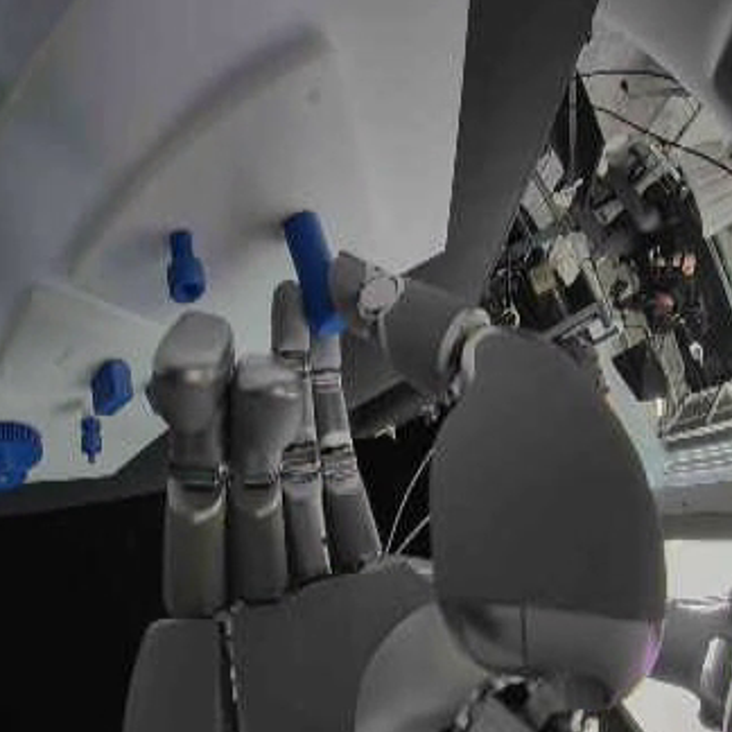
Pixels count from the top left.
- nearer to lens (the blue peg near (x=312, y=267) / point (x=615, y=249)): The blue peg near (x=312, y=267)
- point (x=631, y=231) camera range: 59.5 inches
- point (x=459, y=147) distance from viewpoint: 5.4 inches
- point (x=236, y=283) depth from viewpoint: 5.6 inches
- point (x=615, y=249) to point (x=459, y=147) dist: 90.7 inches
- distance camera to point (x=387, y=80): 3.6 inches
